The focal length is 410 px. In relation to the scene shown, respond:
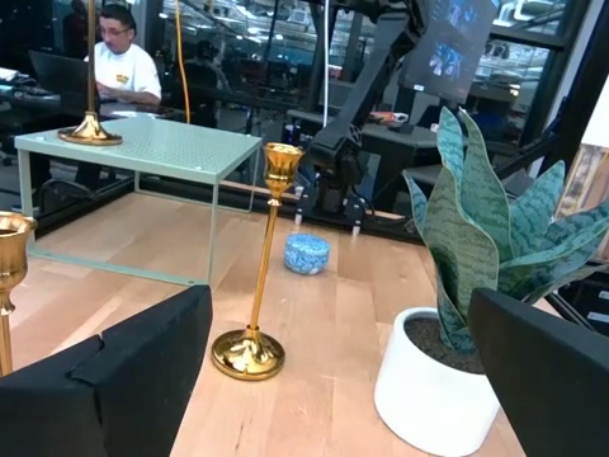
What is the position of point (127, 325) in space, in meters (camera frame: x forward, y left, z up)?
(0.078, 0.034, -0.019)

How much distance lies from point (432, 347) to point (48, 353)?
30.8cm

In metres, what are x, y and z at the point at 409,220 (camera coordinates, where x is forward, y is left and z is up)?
(0.784, -0.199, 0.016)

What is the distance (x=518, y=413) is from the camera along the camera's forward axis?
8.6cm

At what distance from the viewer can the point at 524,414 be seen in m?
0.084

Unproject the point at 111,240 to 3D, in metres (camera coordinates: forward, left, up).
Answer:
(0.543, 0.258, -0.016)

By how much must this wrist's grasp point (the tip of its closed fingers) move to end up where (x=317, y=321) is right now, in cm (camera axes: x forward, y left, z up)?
(34.1, -0.5, -8.2)

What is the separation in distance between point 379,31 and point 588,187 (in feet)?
10.577

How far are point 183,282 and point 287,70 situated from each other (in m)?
3.330

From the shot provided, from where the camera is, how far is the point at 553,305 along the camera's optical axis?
24.43 inches

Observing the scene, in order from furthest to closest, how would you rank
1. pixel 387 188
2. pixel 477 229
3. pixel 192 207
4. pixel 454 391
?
1. pixel 387 188
2. pixel 192 207
3. pixel 454 391
4. pixel 477 229

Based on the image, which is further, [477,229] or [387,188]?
[387,188]

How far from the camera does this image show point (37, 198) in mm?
591

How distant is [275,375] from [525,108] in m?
3.870

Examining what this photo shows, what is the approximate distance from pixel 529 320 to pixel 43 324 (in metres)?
0.400

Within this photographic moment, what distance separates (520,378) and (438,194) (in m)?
0.169

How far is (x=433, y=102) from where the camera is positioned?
1.503 meters

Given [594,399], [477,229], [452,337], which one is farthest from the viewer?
[452,337]

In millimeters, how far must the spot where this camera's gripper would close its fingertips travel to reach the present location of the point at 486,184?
194

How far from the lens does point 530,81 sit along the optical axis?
135.94 inches

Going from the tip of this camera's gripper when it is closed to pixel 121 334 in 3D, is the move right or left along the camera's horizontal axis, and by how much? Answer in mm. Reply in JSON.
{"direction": "left", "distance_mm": 43}

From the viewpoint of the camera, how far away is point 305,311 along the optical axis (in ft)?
1.531

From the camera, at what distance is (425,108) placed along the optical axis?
152.1 cm

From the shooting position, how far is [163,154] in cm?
47.1

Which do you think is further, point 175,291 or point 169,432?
point 175,291

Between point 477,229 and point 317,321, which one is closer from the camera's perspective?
point 477,229

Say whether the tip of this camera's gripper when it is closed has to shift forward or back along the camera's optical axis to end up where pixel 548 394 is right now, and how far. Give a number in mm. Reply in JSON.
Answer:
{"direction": "back", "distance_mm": 33}
